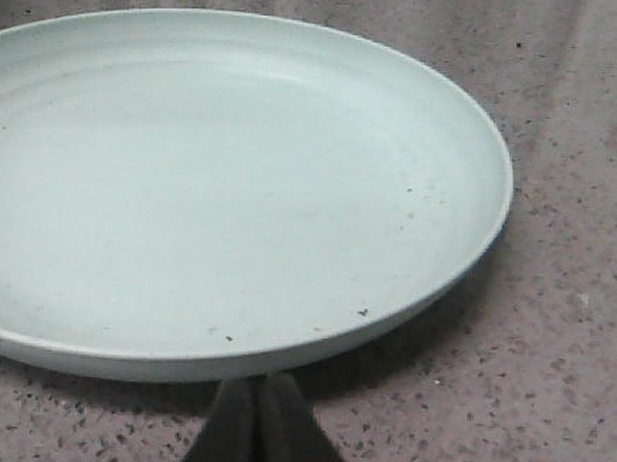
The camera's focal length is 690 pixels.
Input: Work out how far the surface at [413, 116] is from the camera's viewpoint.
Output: Looks like 0.27 metres.
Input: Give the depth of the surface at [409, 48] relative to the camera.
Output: Roughly 0.36 metres from the viewpoint.
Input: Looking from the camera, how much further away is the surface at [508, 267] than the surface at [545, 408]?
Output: Approximately 0.04 metres.
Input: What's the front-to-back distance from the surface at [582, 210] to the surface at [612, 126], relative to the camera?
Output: 0.05 metres farther.
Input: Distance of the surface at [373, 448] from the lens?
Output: The surface at [373, 448] sits about 0.16 metres away.
